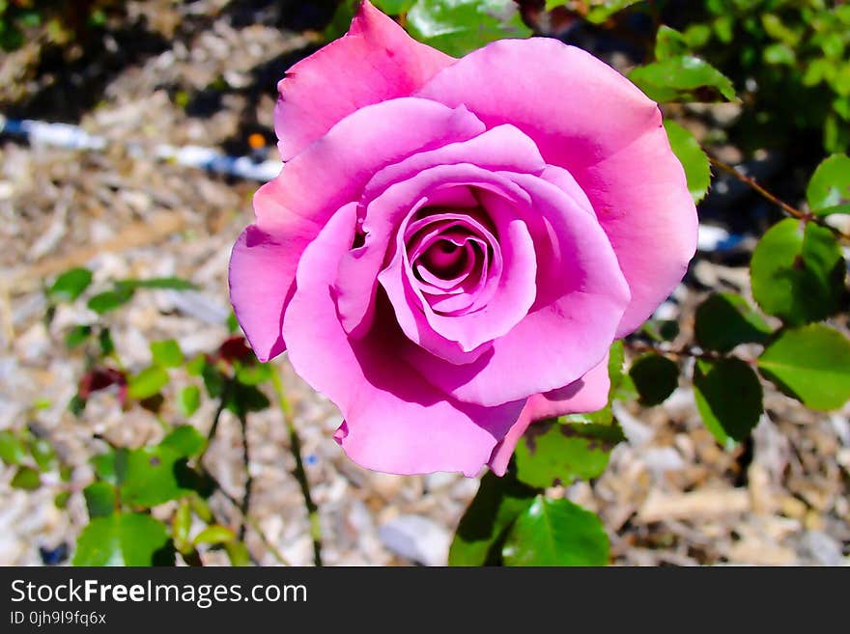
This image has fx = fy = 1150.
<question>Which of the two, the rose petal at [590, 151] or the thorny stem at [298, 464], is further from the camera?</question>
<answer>the thorny stem</answer>
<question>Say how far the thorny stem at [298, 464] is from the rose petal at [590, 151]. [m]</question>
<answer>around 0.19m</answer>
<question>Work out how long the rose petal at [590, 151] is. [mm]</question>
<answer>around 63mm</answer>
